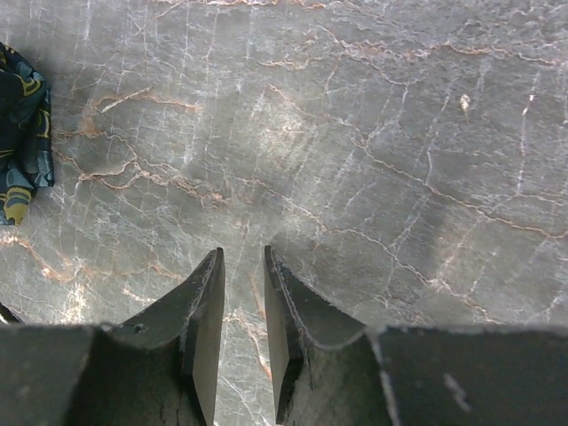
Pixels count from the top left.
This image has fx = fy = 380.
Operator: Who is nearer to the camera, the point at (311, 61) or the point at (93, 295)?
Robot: The nearer one is the point at (311, 61).
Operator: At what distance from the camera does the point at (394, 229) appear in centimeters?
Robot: It's 15.9 centimetres away.
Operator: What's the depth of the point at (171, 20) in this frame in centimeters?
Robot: Maybe 18.1 centimetres.
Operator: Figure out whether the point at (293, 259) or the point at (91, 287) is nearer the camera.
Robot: Going with the point at (293, 259).
